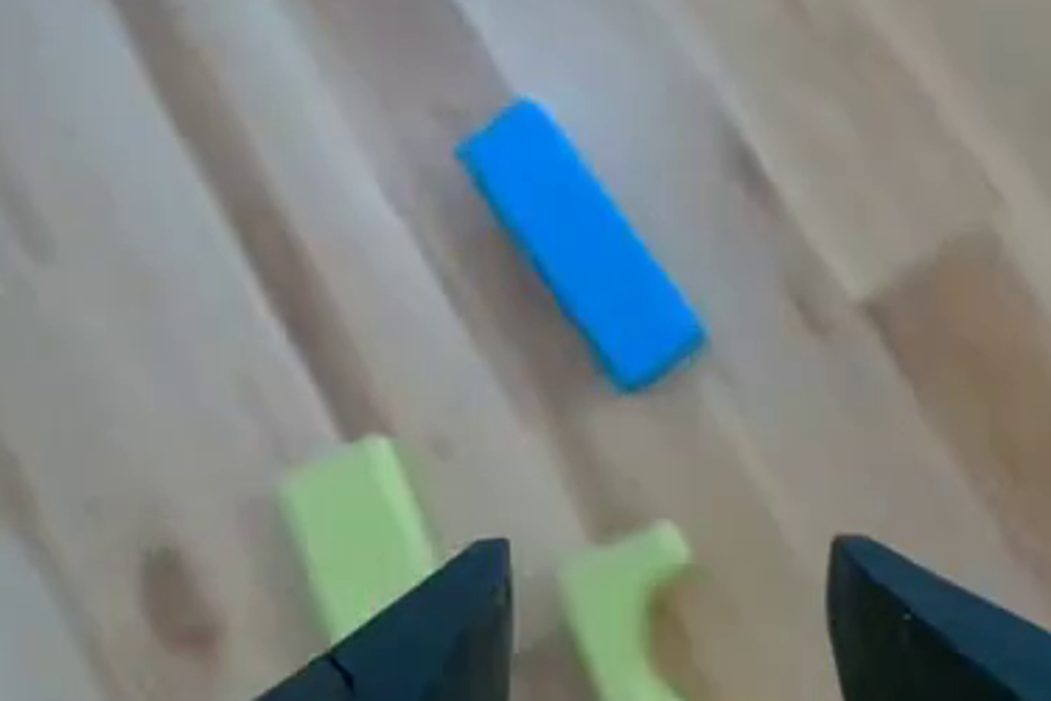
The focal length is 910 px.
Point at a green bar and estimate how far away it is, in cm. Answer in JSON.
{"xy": [348, 536], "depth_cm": 22.7}
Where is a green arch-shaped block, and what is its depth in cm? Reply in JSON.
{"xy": [626, 682], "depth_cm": 20.1}
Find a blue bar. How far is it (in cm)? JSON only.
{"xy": [578, 245], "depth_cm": 22.0}
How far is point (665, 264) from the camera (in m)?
0.23
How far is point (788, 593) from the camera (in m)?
0.23
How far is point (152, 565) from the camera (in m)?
0.25
